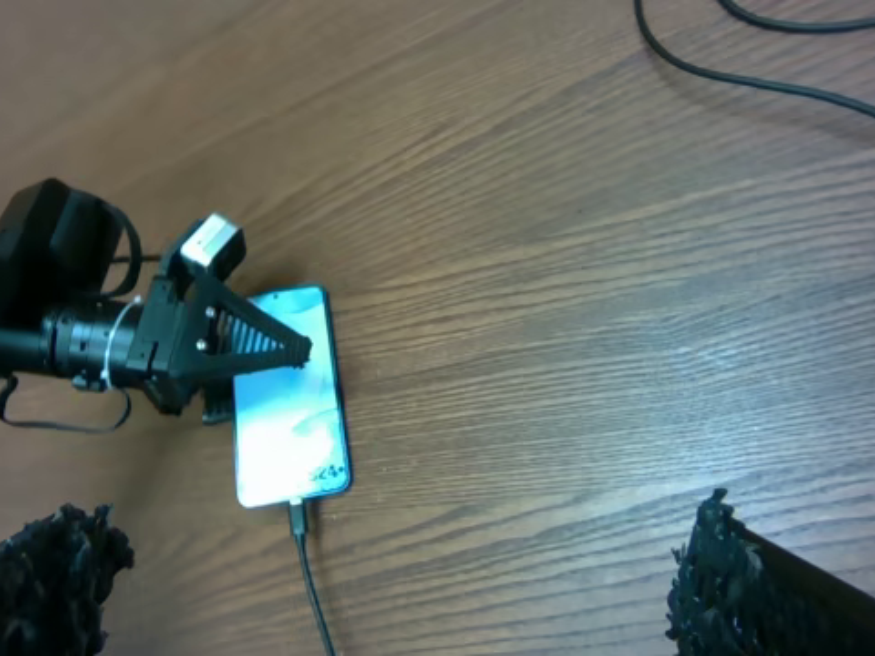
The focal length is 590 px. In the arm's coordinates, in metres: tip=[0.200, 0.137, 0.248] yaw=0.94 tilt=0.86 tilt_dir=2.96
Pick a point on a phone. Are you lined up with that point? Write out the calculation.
Phone: pixel (290, 420)
Going straight down, the gripper lands at: (624, 531)
Offset right in the picture ≈ -0.213 m
Offset up in the picture ≈ 0.073 m
Picture right, in the arm's axes = (cos(yaw), sin(yaw)) = (cos(0.94), sin(0.94)) = (0.590, 0.808)
Picture up, in the arm's axes = (-sin(yaw), cos(yaw)) = (-0.808, 0.590)
Move = offset right × picture right + offset up × picture up = -0.213 × (0.590, 0.808) + 0.073 × (-0.808, 0.590) = (-0.185, -0.129) m
Goal = tip + move = (0.200, 0.137) + (-0.185, -0.129) = (0.015, 0.008) m
Length of the move = √((-0.185)² + (-0.129)²) = 0.226 m
Lined up (within 0.02 m)? 0.226 ≥ 0.02, so no
